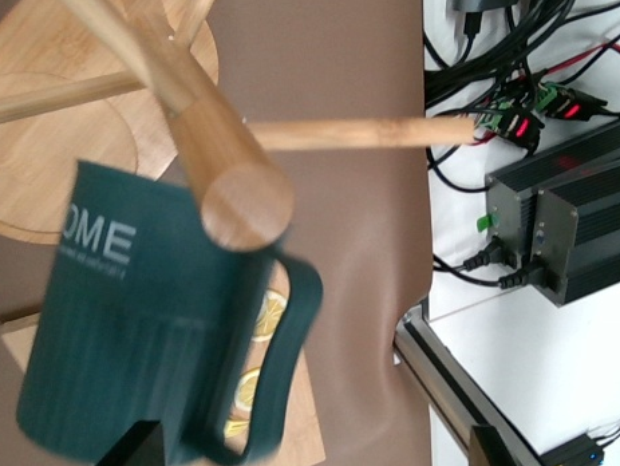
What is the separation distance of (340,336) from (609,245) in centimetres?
28.7

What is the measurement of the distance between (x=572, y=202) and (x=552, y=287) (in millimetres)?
100

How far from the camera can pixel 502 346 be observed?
0.701 metres

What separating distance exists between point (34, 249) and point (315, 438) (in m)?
0.381

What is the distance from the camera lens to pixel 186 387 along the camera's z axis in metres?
0.166

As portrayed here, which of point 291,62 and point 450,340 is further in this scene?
point 450,340

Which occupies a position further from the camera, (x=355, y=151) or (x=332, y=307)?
(x=332, y=307)

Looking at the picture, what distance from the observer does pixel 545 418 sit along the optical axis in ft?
2.753

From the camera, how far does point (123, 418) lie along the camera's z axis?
0.165 m

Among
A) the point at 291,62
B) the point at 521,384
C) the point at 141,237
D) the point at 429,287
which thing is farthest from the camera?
the point at 521,384

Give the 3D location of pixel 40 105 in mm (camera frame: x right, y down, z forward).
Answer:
(-118, -56, 240)

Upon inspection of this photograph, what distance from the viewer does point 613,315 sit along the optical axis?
0.759 metres

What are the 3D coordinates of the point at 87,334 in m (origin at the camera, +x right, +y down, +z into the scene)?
(-0.068, 0.031, 0.163)

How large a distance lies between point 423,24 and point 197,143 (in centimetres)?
35.9

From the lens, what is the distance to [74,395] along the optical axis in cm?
16.5

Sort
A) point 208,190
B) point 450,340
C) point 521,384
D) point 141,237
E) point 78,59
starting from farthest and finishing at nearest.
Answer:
1. point 521,384
2. point 450,340
3. point 78,59
4. point 141,237
5. point 208,190

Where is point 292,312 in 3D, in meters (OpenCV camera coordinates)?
(-0.006, 0.028, 0.180)

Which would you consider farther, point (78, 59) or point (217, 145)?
point (78, 59)

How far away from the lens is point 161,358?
6.39 inches

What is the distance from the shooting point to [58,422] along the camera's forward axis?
6.57 inches

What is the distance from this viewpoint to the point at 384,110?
1.512 ft

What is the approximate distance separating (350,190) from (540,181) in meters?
0.192

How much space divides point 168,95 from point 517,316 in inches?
25.06
